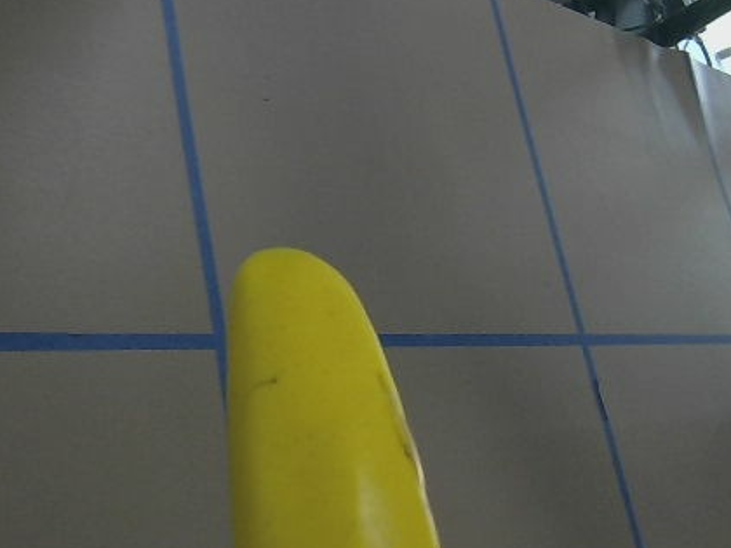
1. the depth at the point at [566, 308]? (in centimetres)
roughly 76.9 centimetres
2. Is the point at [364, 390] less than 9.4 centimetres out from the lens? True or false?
false
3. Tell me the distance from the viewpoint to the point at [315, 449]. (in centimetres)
roughly 14.7 centimetres
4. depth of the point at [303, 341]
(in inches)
roughly 6.6 inches
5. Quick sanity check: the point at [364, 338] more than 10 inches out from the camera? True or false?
false
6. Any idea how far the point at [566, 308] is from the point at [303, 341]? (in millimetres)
roughly 633 millimetres
